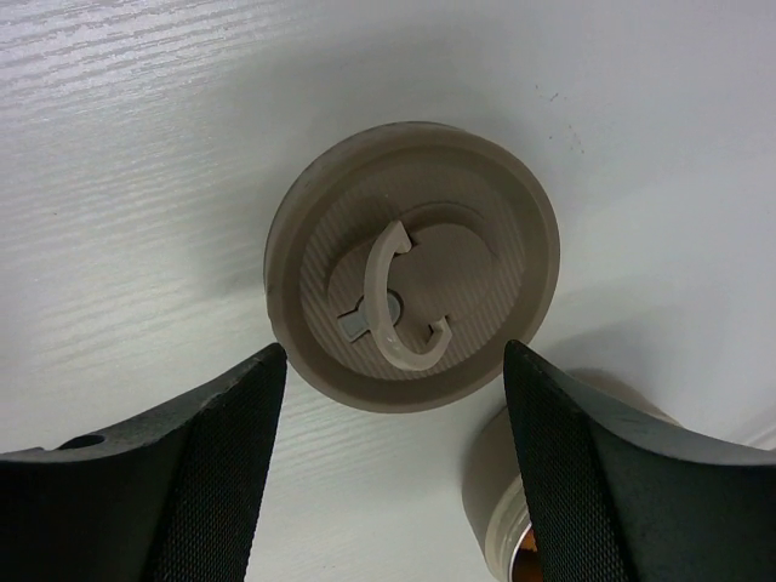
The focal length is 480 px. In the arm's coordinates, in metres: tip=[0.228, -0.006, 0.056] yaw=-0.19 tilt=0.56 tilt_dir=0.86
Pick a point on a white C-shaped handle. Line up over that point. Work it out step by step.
White C-shaped handle: at (392, 243)
Going straight down, the gripper lands at: (380, 336)
Error right in the image ≈ 0.009 m
Error up in the image ≈ 0.027 m
Image right, in the arm's axes = (cos(yaw), sin(yaw)) = (cos(-0.19), sin(-0.19)) = (0.982, -0.189)
Image up, in the arm's axes = (-sin(yaw), cos(yaw)) = (0.189, 0.982)
Move = error right · image right + error up · image up = 0.009 · (0.982, -0.189) + 0.027 · (0.189, 0.982) = (0.014, 0.025) m
Goal = tip + move = (0.228, -0.006) + (0.014, 0.025) = (0.242, 0.019) m
Distance to move = √(0.014² + 0.025²) = 0.029 m
Lined up before moving (within 0.02 m)? 0.029 ≥ 0.02, so no
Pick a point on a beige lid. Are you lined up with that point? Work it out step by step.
Beige lid: at (414, 255)
Going straight down, the gripper lands at: (380, 336)
Error right in the image ≈ 0.020 m
Error up in the image ≈ 0.020 m
Image right, in the arm's axes = (cos(yaw), sin(yaw)) = (cos(-0.19), sin(-0.19)) = (0.982, -0.189)
Image up, in the arm's axes = (-sin(yaw), cos(yaw)) = (0.189, 0.982)
Move = error right · image right + error up · image up = 0.020 · (0.982, -0.189) + 0.020 · (0.189, 0.982) = (0.023, 0.016) m
Goal = tip + move = (0.228, -0.006) + (0.023, 0.016) = (0.251, 0.010) m
Distance to move = √(0.023² + 0.016²) = 0.028 m
Lined up (within 0.02 m)? 0.028 ≥ 0.02, so no
